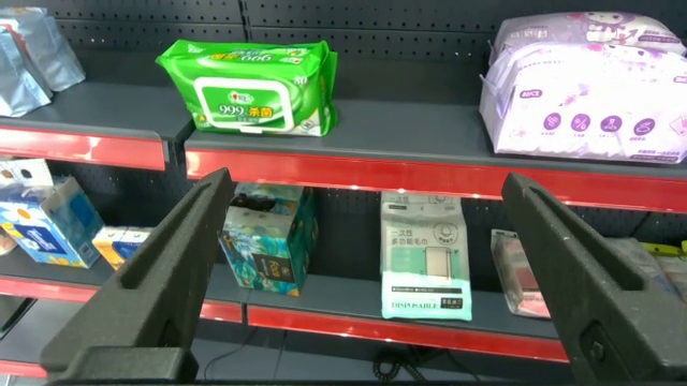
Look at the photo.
Ranking the pink packs at (585, 91) and the surface at (341, 132) by depth, the farther comes out as the surface at (341, 132).
The depth of the surface at (545, 250) is 10.2 cm.
Measured point to point, the green wipes pack at (248, 86) and the surface at (190, 94) are 7.8 cm apart.
Relative to the camera, the green wipes pack at (248, 86) sits at a depth of 39.8 cm.
The estimated depth of the surface at (525, 337) from the camera is 66.9 cm.
As the crow flies, the surface at (545, 250) to the pink packs at (585, 91) is 35.0 cm.
